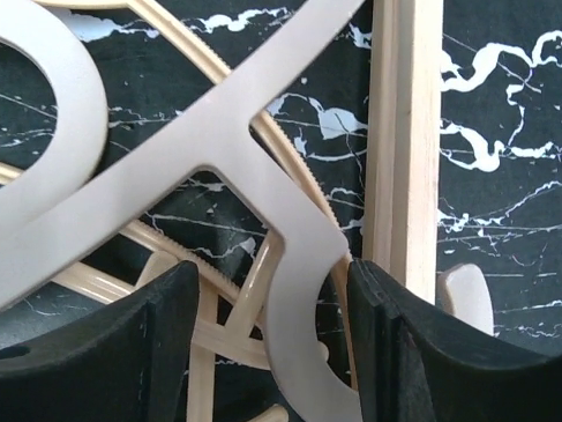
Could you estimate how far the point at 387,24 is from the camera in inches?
7.17

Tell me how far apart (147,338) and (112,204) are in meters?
0.051

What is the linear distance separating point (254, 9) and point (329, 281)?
0.119m

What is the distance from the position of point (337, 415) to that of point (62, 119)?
0.129 metres

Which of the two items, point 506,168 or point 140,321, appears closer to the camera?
point 140,321

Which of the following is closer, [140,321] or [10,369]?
[10,369]

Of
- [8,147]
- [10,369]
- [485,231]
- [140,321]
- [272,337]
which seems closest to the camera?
[10,369]

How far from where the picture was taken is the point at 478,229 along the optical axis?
0.689ft

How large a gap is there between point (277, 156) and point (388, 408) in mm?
93

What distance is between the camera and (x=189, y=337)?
0.136 metres

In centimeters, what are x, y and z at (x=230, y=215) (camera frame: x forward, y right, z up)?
(18.3, -2.0, -0.2)

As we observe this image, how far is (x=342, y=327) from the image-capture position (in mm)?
189

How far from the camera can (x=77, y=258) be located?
12.7cm

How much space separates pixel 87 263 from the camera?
16.9 centimetres

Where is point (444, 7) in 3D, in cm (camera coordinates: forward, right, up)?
(21.8, 8.0, 9.9)

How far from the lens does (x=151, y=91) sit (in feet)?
0.593

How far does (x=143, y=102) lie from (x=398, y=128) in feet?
0.323

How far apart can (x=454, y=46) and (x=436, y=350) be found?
187 millimetres

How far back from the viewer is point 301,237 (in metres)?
0.142

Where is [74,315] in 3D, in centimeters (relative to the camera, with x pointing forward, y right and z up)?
(16.6, -7.5, -3.8)

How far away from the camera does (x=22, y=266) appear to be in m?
0.123

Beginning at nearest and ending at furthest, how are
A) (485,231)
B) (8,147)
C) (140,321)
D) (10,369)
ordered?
(10,369), (140,321), (8,147), (485,231)

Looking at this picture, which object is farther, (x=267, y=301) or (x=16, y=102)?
(x=16, y=102)
